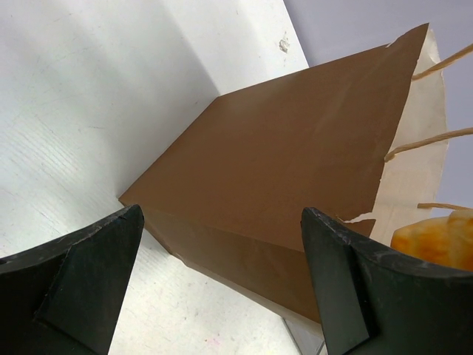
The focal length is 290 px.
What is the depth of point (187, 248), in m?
0.287
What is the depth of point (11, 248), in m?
0.267
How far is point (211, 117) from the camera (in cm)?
37.2
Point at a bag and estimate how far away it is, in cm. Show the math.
Position in the image: (281, 146)
Opposite edges: (209, 275), (435, 43)
Apparent size = sqrt((435 - 209)^2 + (275 - 43)^2) = 324 px
Real size ≈ 27.9 cm
Depth = focal length * real size / apparent size = 290 * 27.9 / 324 = 25.0 cm
